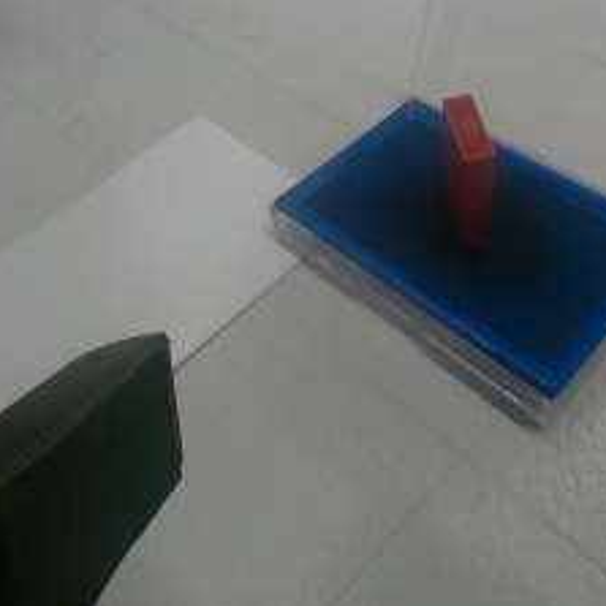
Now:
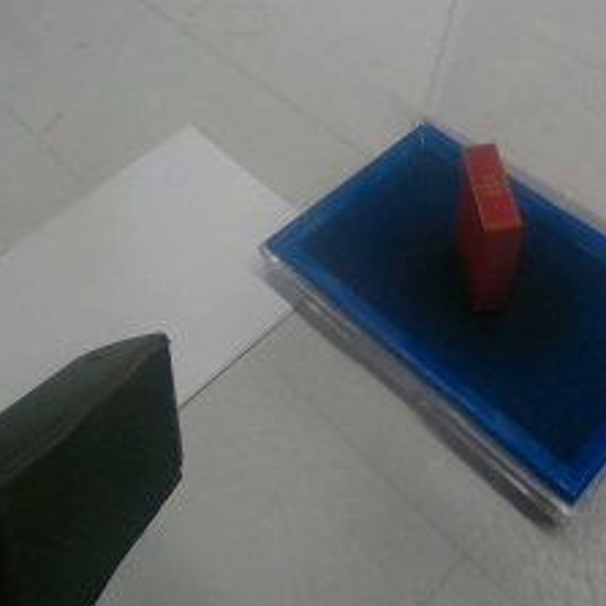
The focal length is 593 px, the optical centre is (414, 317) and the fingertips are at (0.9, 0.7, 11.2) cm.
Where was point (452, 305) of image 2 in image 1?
[442, 245]
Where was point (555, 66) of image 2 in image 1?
[524, 43]
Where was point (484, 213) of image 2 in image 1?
[463, 148]
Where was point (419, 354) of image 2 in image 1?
[416, 286]
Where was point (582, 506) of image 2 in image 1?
[565, 408]
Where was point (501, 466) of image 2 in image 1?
[491, 378]
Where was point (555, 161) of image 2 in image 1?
[529, 126]
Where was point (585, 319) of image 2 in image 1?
[560, 250]
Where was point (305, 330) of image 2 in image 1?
[312, 279]
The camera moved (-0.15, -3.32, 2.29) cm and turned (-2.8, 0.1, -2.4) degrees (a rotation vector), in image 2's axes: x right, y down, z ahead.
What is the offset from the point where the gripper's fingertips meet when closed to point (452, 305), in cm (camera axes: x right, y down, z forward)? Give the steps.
Same point in image 1: (442, 245)
Lens distortion: small
Without the rotation = (442, 245) rotated by (2.8, -0.1, 2.4) degrees = (445, 217)
Disparity in y = 217 − 305 = -88 px
Pixels from centre = 217 − 317 = -100 px
Depth = (focal length × move down − pixels from centre × move ahead) / disparity = (593 × (-3.32) − (-100) × 2.29) / (-88) = (-1968.76 − (-229)) / (-88) = -1739.76 / (-88) = 19.8 cm
Right of the camera = (x − centre x) × depth / focal length = (452 − 414) × 19.8 / 593 = 1.3 cm
Down from the camera = (y − centre y) × depth / focal length = (305 − 317) × 19.8 / 593 = -0.4 cm
Offset = (right, down, depth) − fingertips = (1.3, -0.4, 19.8) − (0.9, 0.7, 11.2) = (0.4, -1.1, 8.6) cm
Would the fingertips close on that exact spot? no
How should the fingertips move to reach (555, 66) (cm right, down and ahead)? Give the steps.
Same point in image 1: (524, 43)
Lens distortion: small
Without the rotation = (524, 43) rotated by (2.8, -0.1, 2.4) degrees = (538, 12)
Disparity in y = 12 − 66 = -54 px
Pixels from centre = 12 − 317 = -305 px
Depth = (focal length × move down − pixels from centre × move ahead) / disparity = (593 × (-3.32) − (-305) × 2.29) / (-54) = (-1968.76 − (-698.45)) / (-54) = -1270.31 / (-54) = 23.5 cm
Right of the camera = (x − centre x) × depth / focal length = (555 − 414) × 23.5 / 593 = 5.6 cm
Down from the camera = (y − centre y) × depth / focal length = (66 − 317) × 23.5 / 593 = -9.9 cm
Offset = (right, down, depth) − fingertips = (5.6, -9.9, 23.5) − (0.9, 0.7, 11.2) = (4.7, -10.6, 12.3) cm
Would the fingertips close on that exact spot? no
